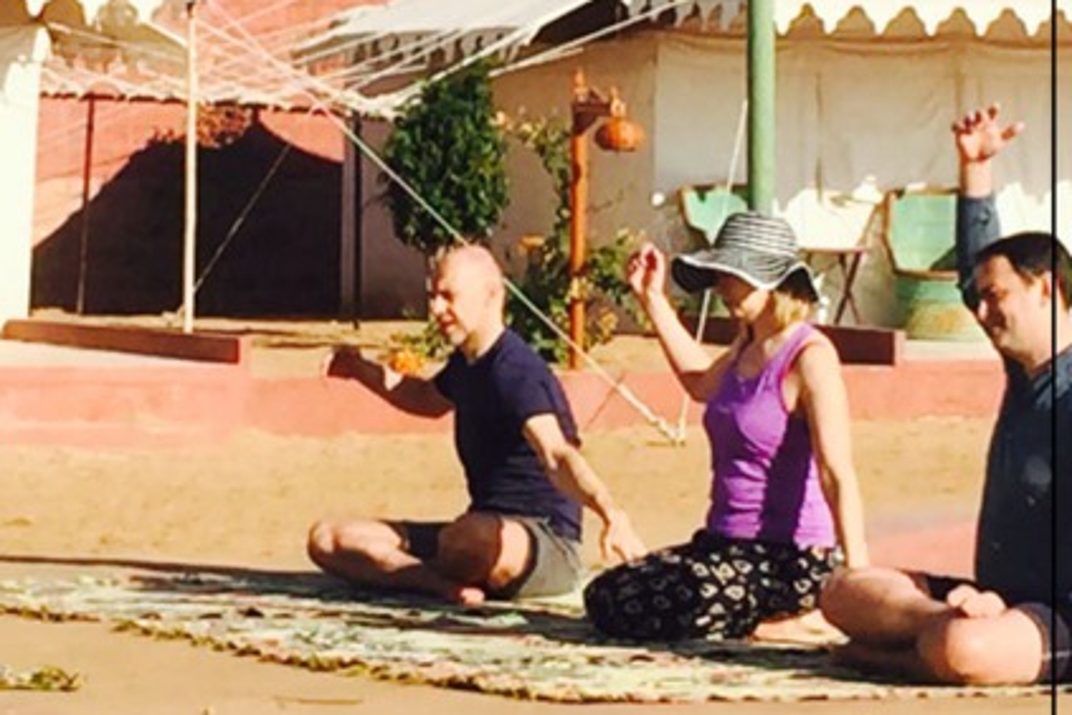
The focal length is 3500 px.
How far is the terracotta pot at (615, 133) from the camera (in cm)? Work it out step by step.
Endpoints: (593, 136), (643, 136)
True span ≈ 27.7 cm
Span in the image = 643 - 593 = 50 px
Depth = focal length × true span / span in the image = 3500 × 27.7 / 50 = 1939.0 cm
